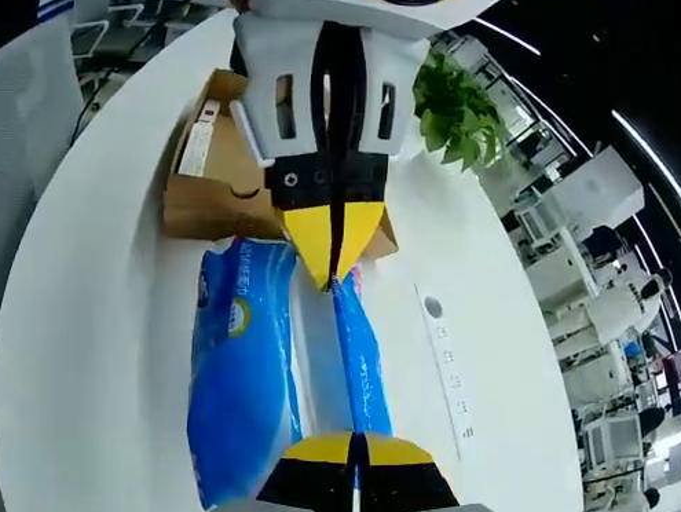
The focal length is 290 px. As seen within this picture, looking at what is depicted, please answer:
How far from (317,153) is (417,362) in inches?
13.55

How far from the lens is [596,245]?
3.651 m

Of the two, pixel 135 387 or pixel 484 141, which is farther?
pixel 484 141

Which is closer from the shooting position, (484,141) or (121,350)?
(121,350)

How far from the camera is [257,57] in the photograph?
3.32 inches

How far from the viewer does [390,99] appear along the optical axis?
114 millimetres

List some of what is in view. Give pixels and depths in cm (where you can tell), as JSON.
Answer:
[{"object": "table", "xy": [83, 328]}, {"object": "white power strip", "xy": [446, 366], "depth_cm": 39.9}, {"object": "potted green plant", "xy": [462, 108], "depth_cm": 55.0}, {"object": "cardboard shoe box", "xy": [219, 176]}, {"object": "long white box", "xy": [198, 143], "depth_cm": 29.6}]

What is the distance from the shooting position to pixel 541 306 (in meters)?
2.578

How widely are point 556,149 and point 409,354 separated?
651.1 centimetres

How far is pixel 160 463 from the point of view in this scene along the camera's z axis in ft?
0.529

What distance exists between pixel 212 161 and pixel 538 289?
3.164 m

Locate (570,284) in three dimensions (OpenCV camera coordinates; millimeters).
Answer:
(2304, 198, 2254)

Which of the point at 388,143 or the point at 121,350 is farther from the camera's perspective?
the point at 121,350

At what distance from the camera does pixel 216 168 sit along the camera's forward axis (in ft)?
1.231

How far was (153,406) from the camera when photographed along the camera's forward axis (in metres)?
0.187

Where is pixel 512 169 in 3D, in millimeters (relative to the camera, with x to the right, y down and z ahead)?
(3281, -1798, 4795)

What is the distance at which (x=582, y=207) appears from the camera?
3.700 metres

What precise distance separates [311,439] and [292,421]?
1.9cm
